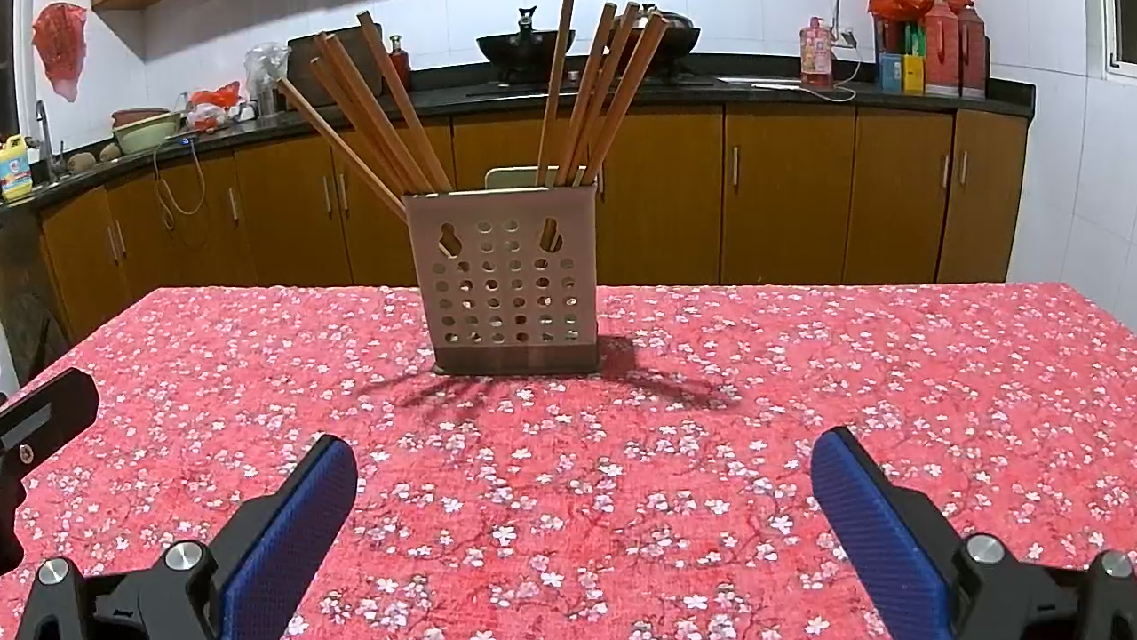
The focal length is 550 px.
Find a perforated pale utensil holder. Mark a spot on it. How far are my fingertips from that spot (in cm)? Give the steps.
Where the fingertips would meet: pixel (589, 430), depth ≈ 12.9 cm
Perforated pale utensil holder: pixel (504, 265), depth ≈ 37.6 cm
Ahead = object depth − fingertip depth = 37.6 − 12.9 = 24.7 cm
Right of the fingertips ≈ -5.6 cm
Down from the fingertips ≈ -4.6 cm
Total distance = √(ahead² + right² + down²) = √(24.7² + (-5.6)² + (-4.6)²) = 25.7 cm
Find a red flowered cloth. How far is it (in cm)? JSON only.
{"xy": [588, 618], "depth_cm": 21.2}
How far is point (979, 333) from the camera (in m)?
0.422
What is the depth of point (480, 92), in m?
1.586
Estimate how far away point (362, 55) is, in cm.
185.8
